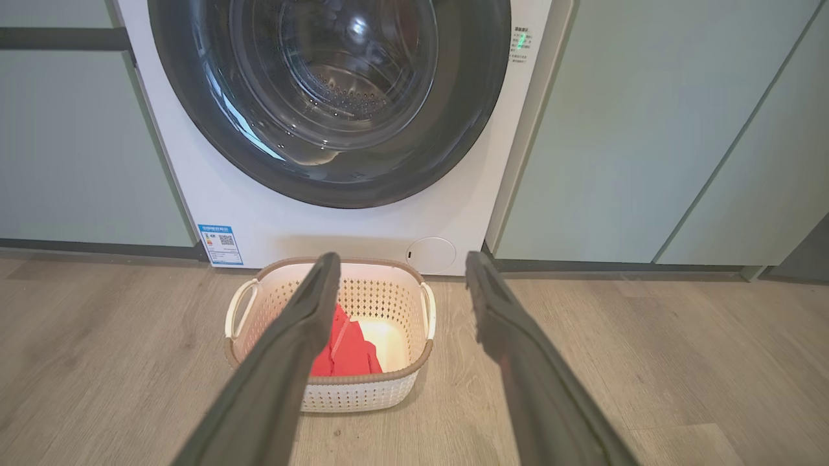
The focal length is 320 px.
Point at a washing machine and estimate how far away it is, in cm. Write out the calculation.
Location: (335, 104)
Edges: (160, 137), (513, 137)
Size in pixels = 513 - 160 = 353 px
Physical size: about 59.4 cm
Distance = focal length * physical size / size in pixels = 320 * 59.4 / 353 = 53.8 cm
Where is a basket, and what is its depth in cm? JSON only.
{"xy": [384, 298], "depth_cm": 63.1}
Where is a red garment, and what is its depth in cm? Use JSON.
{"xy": [346, 358], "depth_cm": 48.3}
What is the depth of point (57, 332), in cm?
58.3
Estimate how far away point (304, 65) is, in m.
0.487
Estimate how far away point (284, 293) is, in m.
0.587
